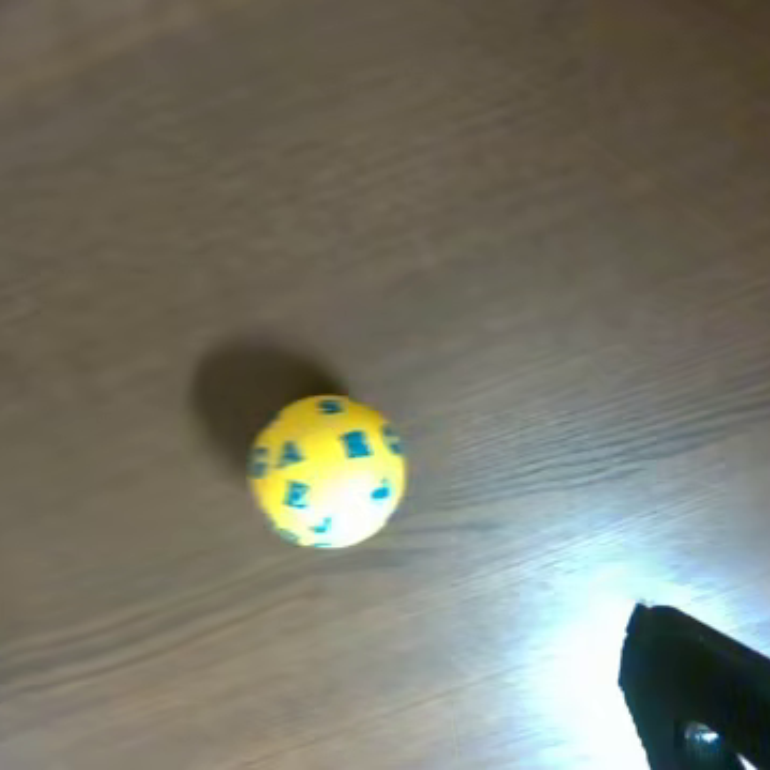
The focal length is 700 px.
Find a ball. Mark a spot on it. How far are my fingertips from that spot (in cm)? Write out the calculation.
Where the fingertips would meet: pixel (306, 637), depth ≈ 9.5 cm
Ball: pixel (326, 460), depth ≈ 27.4 cm
Forward = object depth - fingertip depth = 27.4 - 9.5 = 17.9 cm
Right of the fingertips ≈ 0.7 cm
Down from the fingertips ≈ -0.4 cm
Distance = √(forward² + right² + down²) = √(17.9² + 0.7² + (-0.4)²) = 17.9 cm
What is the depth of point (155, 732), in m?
0.347
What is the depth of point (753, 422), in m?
0.349
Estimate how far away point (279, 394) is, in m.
0.334
